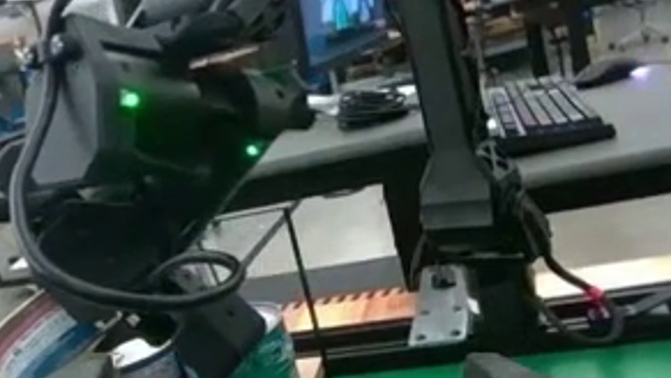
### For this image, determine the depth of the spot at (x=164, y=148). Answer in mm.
It's 344 mm away.

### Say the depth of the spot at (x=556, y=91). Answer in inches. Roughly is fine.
About 50 in.

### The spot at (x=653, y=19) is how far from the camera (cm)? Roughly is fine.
509 cm from the camera.

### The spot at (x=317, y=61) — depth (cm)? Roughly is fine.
I'd estimate 103 cm.

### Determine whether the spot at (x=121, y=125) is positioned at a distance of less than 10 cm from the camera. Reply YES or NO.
NO

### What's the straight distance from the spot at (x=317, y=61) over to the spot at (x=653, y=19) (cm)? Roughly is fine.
About 460 cm, straight-line.

